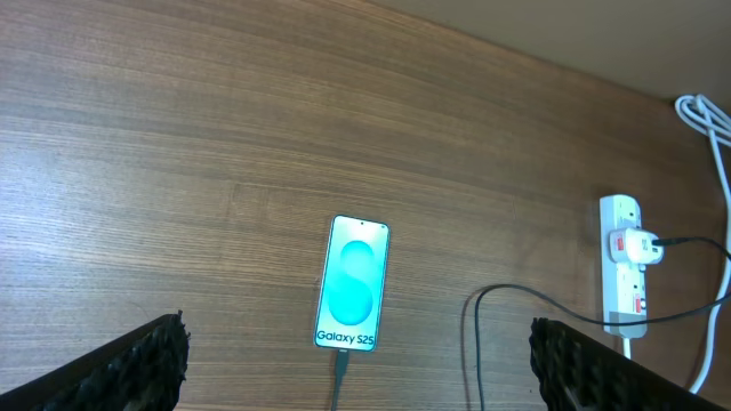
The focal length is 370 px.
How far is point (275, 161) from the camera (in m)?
0.428
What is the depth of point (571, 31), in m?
0.540
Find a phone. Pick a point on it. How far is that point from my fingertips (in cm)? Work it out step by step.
Where the fingertips would meet: at (362, 337), depth ~ 9.5 cm
Phone: at (354, 274), depth ~ 42.3 cm
Forward = object depth - fingertip depth = 42.3 - 9.5 = 32.8 cm
Right of the fingertips ~ -1.2 cm
Down from the fingertips ~ 4.4 cm
Straight-line distance = sqrt(forward**2 + right**2 + down**2) = sqrt(32.8**2 + (-1.2)**2 + 4.4**2) = 33.1 cm
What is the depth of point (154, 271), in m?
0.368
